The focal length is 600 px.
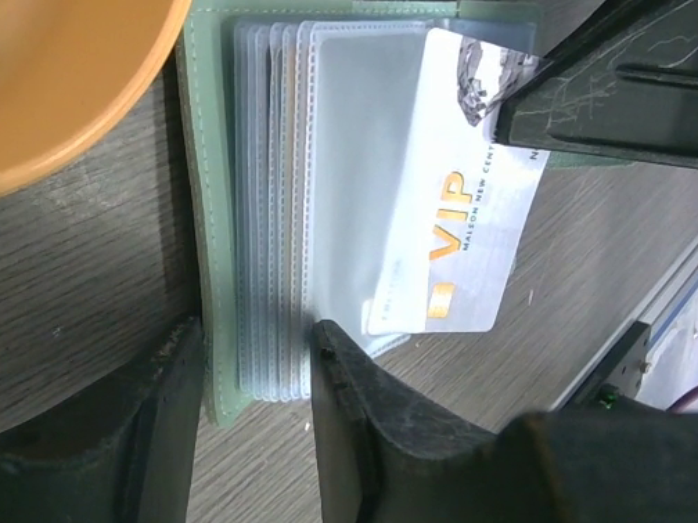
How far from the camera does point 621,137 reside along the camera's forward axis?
18.7 centimetres

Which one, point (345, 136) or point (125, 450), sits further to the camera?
point (345, 136)

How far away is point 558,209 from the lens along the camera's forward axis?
1.020 feet

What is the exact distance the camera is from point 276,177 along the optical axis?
0.13 m

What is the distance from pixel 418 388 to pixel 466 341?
35mm

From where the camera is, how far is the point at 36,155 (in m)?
0.07

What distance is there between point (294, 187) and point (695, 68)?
129mm

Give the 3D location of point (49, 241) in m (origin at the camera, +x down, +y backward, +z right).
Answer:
(-0.004, -0.112, -0.060)

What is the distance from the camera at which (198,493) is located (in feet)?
0.55

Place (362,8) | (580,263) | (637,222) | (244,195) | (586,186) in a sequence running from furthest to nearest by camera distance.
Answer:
(637,222)
(580,263)
(586,186)
(362,8)
(244,195)

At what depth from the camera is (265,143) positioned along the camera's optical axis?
0.13 metres

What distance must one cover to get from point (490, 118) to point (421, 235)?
39mm

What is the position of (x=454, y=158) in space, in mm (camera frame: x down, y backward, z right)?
(-29, -175, 29)

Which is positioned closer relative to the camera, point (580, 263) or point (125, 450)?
point (125, 450)

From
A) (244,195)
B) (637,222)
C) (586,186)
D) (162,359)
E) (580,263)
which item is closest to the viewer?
(162,359)

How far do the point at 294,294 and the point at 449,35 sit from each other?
77 mm

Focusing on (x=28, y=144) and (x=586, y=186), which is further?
(x=586, y=186)

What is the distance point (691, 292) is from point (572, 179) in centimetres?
35.7

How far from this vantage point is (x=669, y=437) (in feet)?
0.12

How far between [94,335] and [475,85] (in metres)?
0.12

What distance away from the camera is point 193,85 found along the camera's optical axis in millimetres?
122

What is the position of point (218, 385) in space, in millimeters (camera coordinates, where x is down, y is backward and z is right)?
(32, -152, -34)

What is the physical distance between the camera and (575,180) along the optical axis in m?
0.32
